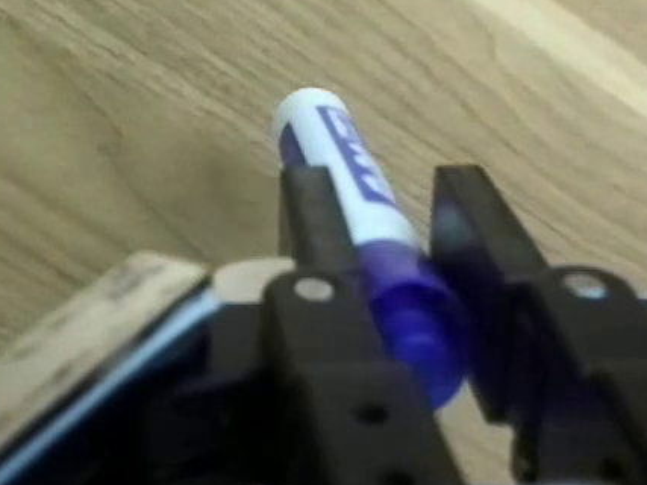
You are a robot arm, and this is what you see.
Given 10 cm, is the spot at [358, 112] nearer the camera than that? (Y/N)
N

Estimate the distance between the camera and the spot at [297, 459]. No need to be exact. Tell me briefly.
Approximately 11 cm.

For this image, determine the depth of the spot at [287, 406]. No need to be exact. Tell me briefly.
12 cm.

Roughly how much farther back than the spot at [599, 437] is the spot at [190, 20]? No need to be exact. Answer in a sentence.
It's 19 cm deeper.

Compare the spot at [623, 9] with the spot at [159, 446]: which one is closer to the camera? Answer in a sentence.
Pretty sure it's the spot at [159, 446].

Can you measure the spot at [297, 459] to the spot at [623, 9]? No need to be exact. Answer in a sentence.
It's about 25 cm.

